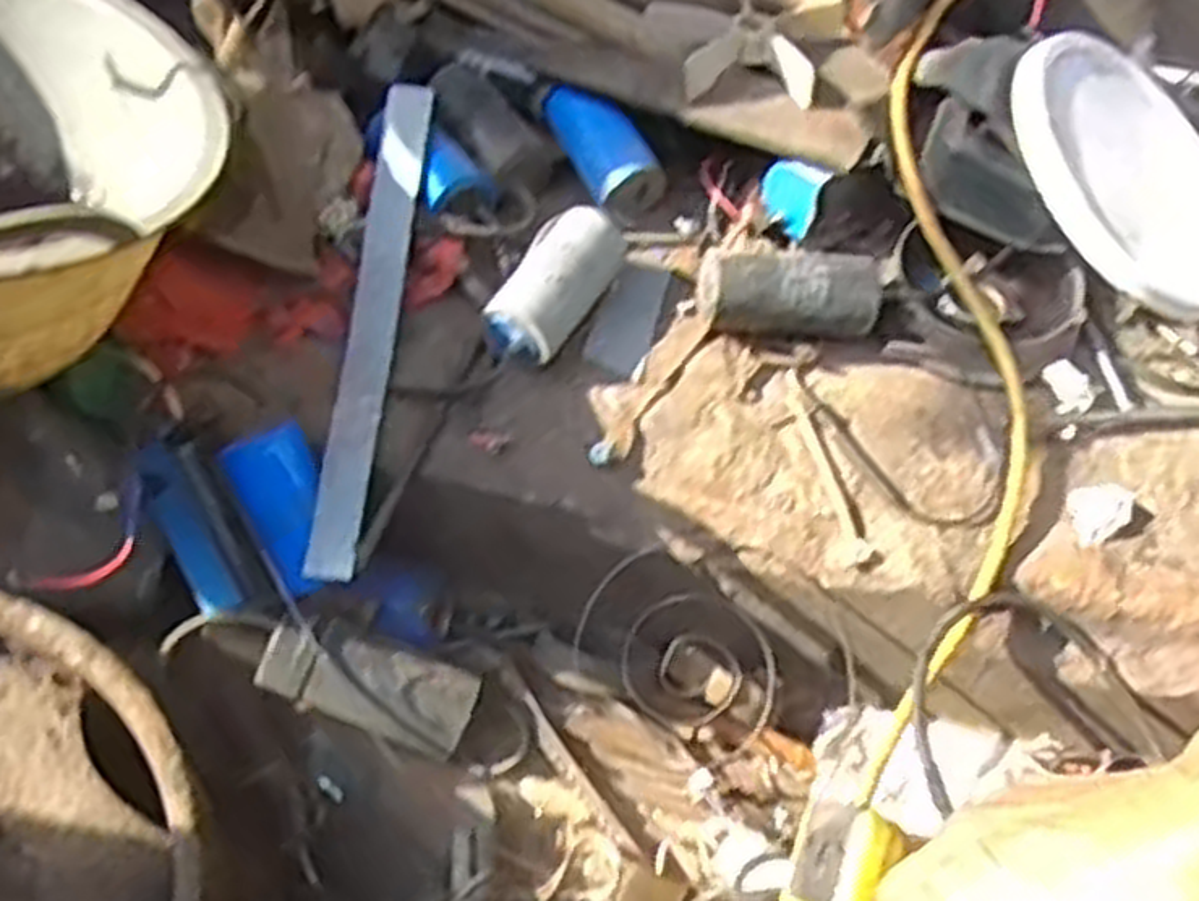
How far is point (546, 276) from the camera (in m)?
0.712
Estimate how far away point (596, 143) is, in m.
0.791
